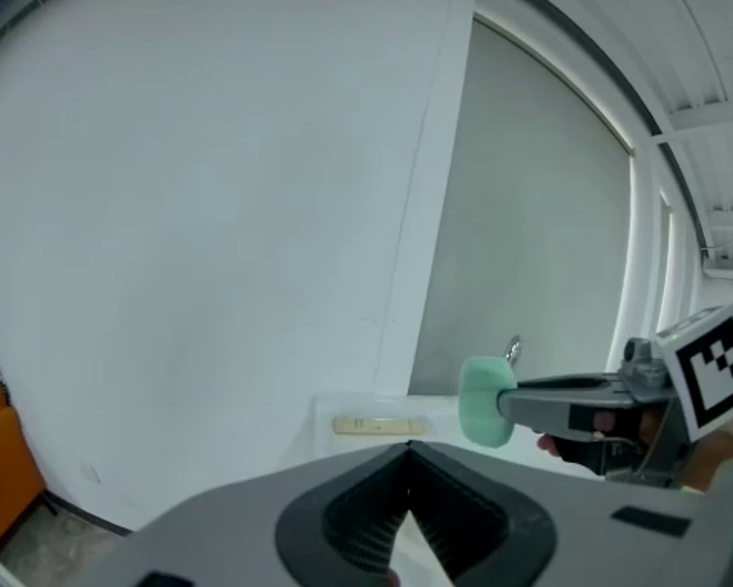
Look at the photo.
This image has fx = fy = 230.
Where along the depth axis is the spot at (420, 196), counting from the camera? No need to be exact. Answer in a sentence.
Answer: It's roughly 54 cm from the lens.
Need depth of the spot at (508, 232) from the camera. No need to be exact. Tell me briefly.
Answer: 77 cm or so.
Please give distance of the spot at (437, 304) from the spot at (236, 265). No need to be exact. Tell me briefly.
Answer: ~58 cm
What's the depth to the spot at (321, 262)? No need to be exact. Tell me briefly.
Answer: About 52 cm.
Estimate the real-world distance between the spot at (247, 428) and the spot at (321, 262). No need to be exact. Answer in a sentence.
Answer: That's roughly 44 cm.
